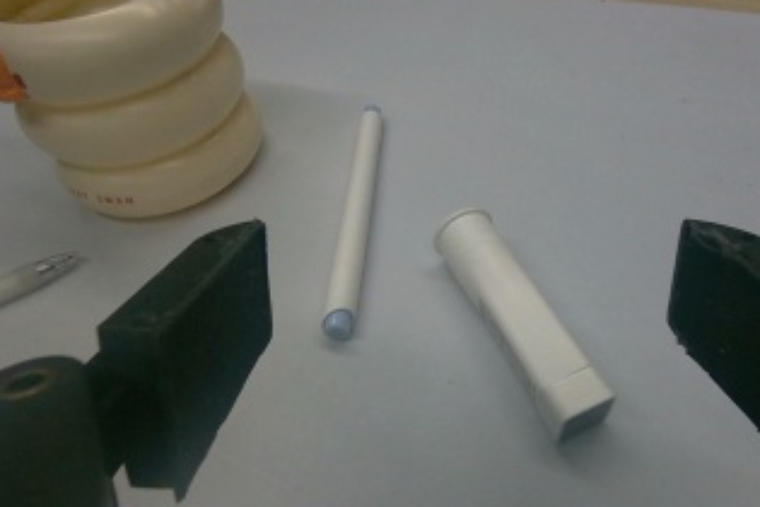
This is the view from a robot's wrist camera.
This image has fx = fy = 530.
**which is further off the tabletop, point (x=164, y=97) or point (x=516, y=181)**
Point (x=164, y=97)

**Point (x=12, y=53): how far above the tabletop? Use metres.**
0.090 m

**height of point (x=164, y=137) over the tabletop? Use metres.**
0.044 m

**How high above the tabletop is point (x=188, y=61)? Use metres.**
0.069 m

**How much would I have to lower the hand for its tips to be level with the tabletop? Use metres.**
0.083 m

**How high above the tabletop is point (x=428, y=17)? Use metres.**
0.000 m

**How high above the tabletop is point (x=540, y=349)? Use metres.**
0.022 m

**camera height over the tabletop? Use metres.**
0.169 m

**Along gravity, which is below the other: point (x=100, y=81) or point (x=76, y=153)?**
Point (x=76, y=153)

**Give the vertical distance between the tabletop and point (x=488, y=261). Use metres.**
0.023 m

